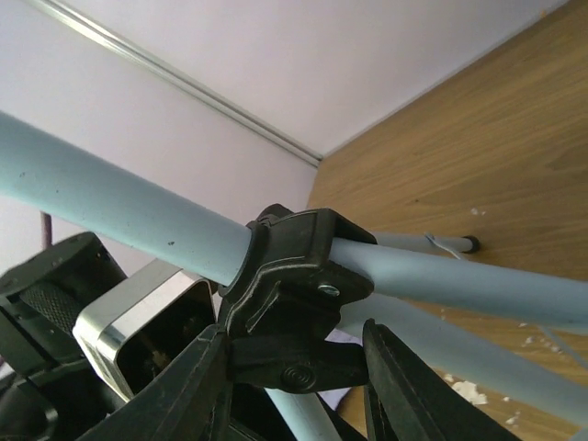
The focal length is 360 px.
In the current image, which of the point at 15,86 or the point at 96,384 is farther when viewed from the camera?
the point at 15,86

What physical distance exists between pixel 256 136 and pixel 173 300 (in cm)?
78.1

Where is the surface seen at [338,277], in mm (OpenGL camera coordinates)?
(11, -14, -89)

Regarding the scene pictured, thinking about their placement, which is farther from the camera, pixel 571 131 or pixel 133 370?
pixel 571 131

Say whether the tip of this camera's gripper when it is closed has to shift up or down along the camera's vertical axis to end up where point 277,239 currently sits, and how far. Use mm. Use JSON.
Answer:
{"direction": "up", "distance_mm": 28}

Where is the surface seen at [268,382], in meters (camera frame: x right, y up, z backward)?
(-0.007, -0.039, -0.087)

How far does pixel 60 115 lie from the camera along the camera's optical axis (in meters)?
0.67

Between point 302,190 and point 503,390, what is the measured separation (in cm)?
76.3

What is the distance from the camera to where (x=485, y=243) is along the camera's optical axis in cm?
37.0

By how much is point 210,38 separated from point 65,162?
669 millimetres

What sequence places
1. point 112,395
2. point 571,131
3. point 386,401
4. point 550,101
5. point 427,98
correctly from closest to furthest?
point 386,401 → point 112,395 → point 571,131 → point 550,101 → point 427,98

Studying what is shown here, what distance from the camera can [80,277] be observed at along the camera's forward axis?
0.18 m

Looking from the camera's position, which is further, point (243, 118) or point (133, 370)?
point (243, 118)

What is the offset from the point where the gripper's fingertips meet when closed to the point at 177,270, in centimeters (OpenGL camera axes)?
(-4.5, 1.5, -3.9)

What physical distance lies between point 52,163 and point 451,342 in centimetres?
14.0

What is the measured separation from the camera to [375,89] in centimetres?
65.2

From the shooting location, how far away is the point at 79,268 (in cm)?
18.5

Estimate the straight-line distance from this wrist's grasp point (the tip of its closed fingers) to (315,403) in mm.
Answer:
37

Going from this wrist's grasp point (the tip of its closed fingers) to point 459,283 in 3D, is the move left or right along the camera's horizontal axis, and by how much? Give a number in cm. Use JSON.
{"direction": "right", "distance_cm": 4.0}

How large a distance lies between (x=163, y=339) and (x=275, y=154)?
0.78m

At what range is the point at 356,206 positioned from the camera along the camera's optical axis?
63.4 cm

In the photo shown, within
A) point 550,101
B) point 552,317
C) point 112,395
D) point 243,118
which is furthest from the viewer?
point 243,118

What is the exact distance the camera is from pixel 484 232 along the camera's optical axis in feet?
1.24

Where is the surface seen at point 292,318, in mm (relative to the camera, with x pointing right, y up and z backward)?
(-1, -26, -98)

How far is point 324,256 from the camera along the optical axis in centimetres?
8.8

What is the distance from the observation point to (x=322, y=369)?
8.5 centimetres

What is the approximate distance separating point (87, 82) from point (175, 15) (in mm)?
229
